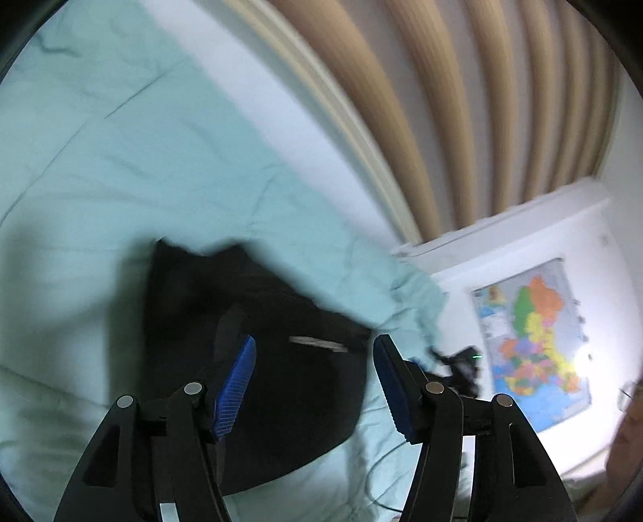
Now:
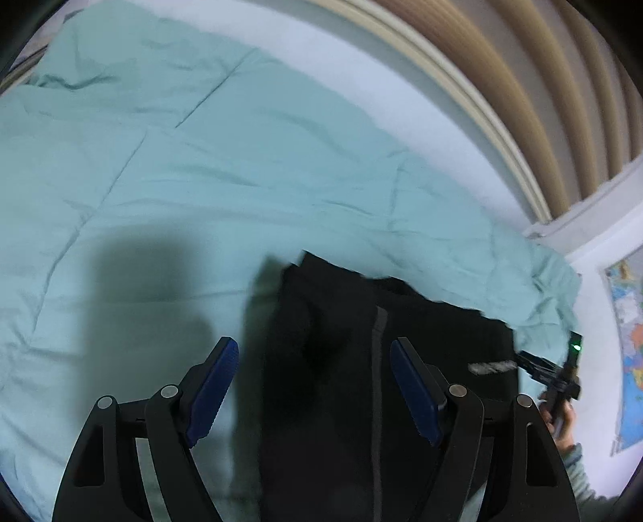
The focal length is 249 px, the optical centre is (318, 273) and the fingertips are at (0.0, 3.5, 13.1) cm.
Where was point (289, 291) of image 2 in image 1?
[161, 269]
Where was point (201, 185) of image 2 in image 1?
[114, 172]
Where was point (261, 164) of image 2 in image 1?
[158, 161]
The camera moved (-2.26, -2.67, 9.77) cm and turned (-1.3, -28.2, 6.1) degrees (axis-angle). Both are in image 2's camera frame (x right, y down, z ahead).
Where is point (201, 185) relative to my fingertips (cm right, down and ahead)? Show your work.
In image 1: (114, 172)
Lens distortion: too large to triangulate
Estimated depth ~ 21.2 cm
Right of the camera ~ -11.4 cm
Down from the camera ~ -8.6 cm
Offset = (right, down, depth) - fingertips = (-11.4, -8.6, 21.2) - (0.0, 3.5, 13.1) = (-11.4, -12.1, 8.1) cm
Would the fingertips close on that exact spot? no
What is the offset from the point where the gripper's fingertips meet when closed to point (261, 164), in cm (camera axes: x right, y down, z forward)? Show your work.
In image 1: (158, 161)
Lens distortion: too large to triangulate
Estimated depth ~ 26.3 cm
Right of the camera ~ -6.7 cm
Down from the camera ~ -12.7 cm
Offset = (right, down, depth) - fingertips = (-6.7, -12.7, 26.3) - (0.0, 3.5, 13.1) = (-6.7, -16.2, 13.2) cm
Would the fingertips close on that exact spot? no
